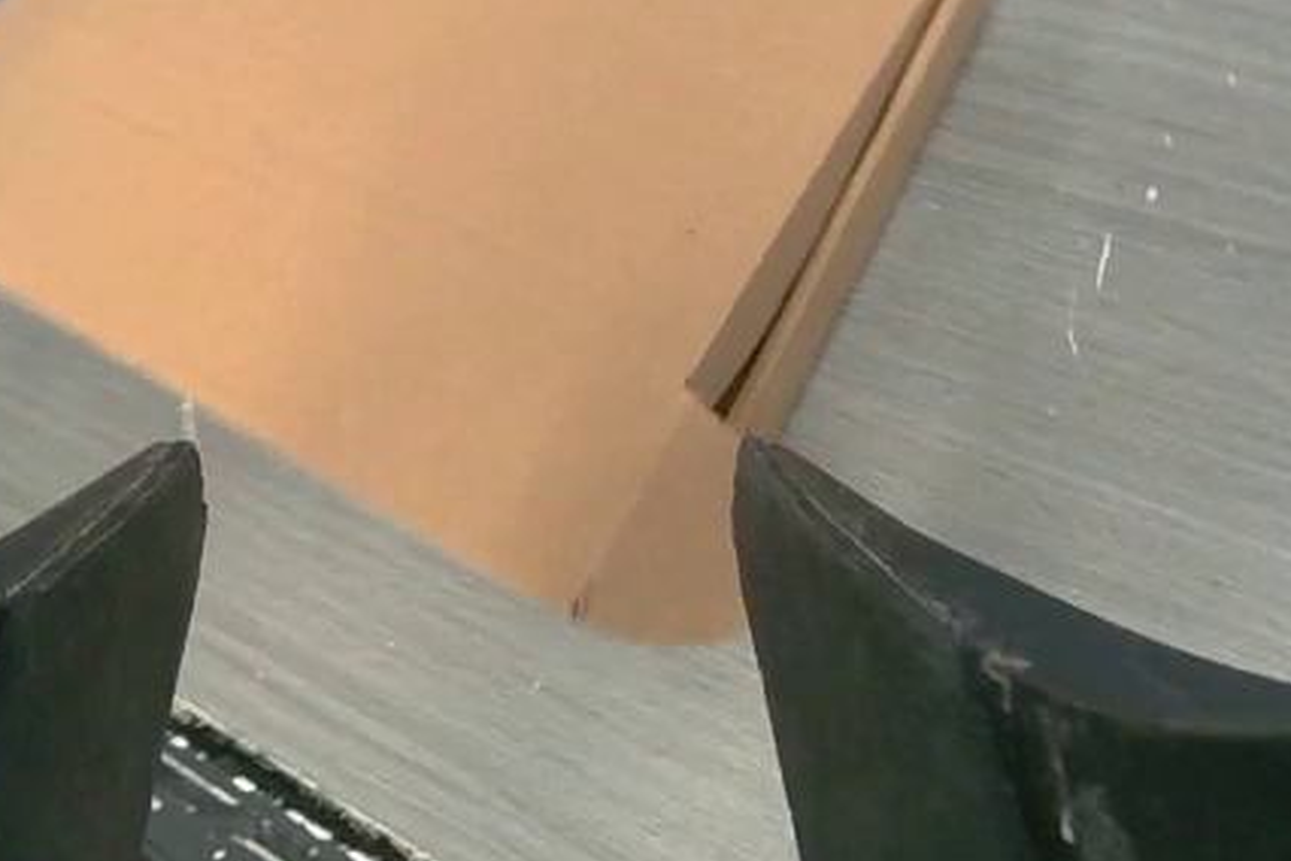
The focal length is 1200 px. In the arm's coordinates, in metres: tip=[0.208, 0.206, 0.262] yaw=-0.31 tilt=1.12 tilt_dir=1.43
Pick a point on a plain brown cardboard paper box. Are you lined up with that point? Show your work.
Plain brown cardboard paper box: at (468, 110)
Spot straight below the gripper: (638, 511)
Offset right in the picture ≈ -0.046 m
Offset up in the picture ≈ 0.105 m
Picture right, in the arm's axes = (cos(yaw), sin(yaw)) = (cos(-0.31), sin(-0.31)) = (0.952, -0.305)
Picture up, in the arm's axes = (-sin(yaw), cos(yaw)) = (0.305, 0.952)
Move = offset right × picture right + offset up × picture up = -0.046 × (0.952, -0.305) + 0.105 × (0.305, 0.952) = (-0.012, 0.114) m
Goal = tip + move = (0.208, 0.206) + (-0.012, 0.114) = (0.196, 0.320) m
Distance to move = √((-0.012)² + 0.114²) = 0.115 m
Lined up (within 0.02 m)? 0.115 ≥ 0.02, so no
